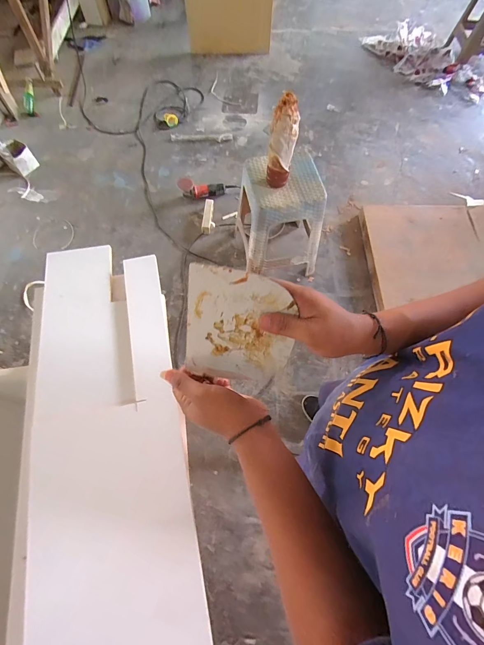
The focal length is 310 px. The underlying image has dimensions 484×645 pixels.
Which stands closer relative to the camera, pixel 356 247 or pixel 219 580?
pixel 219 580

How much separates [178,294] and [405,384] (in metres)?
1.36

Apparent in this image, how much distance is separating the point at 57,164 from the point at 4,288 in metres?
0.93

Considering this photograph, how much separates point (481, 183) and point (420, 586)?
2358mm

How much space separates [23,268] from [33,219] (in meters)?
0.34

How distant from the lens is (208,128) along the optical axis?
206.7cm

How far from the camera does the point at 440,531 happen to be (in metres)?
0.17

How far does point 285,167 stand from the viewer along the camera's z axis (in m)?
1.11

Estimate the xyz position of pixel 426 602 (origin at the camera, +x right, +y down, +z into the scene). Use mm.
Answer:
(93, 141, 158)

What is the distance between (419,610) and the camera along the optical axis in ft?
0.53

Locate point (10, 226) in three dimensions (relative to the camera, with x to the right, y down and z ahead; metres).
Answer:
(-1.259, -0.522, 1.705)

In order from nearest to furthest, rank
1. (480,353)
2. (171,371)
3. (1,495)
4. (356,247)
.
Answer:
(480,353) < (171,371) < (1,495) < (356,247)

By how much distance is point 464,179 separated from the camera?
185.6 cm

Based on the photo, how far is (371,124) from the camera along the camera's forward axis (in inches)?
80.47

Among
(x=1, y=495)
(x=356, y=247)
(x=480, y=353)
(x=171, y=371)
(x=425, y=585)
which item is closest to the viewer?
(x=425, y=585)

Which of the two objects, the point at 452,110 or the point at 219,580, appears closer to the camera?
the point at 219,580

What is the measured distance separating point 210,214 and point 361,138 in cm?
112.3

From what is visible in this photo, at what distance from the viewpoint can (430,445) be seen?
21.0 cm

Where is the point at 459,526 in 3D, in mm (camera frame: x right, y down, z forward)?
(110, 104, 159)

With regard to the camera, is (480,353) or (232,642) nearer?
(480,353)

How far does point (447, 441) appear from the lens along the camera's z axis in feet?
0.66

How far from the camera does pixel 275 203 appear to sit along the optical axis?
3.866ft

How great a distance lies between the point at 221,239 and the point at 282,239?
0.33 meters
